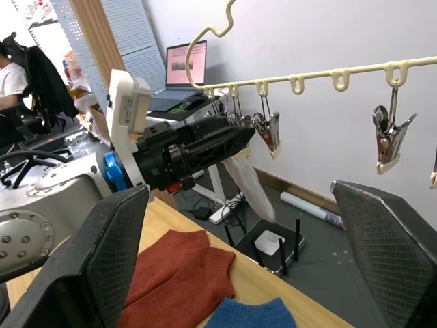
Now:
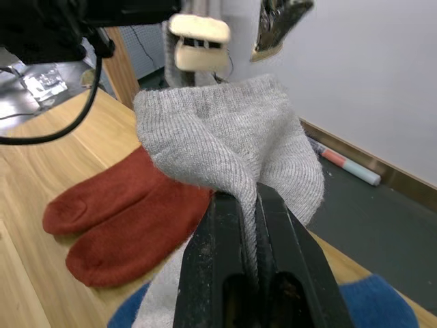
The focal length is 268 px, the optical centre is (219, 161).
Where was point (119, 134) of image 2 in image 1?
[151, 222]
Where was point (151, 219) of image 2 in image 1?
[178, 295]
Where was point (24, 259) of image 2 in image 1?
out of view
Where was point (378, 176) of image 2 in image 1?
hidden
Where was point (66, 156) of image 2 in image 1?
hidden
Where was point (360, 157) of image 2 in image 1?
hidden
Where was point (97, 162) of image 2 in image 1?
hidden
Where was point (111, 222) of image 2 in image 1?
[145, 299]
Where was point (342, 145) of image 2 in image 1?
hidden
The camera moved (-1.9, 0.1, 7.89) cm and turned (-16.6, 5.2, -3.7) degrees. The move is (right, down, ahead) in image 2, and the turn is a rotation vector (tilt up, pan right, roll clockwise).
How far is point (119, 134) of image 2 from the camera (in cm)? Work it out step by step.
Same point in image 1: (151, 222)
Lens distortion: small
With the camera's turn undone = (151, 222) rotated by (16.6, -5.2, 3.7) degrees = (125, 139)
Disparity in x = 125 - 119 = 6 px, too small to triangulate
Depth ≈ 41.9 cm
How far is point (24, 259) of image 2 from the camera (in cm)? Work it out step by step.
Same point in image 1: out of view, so can't triangulate
Depth ≈ 29.1 cm
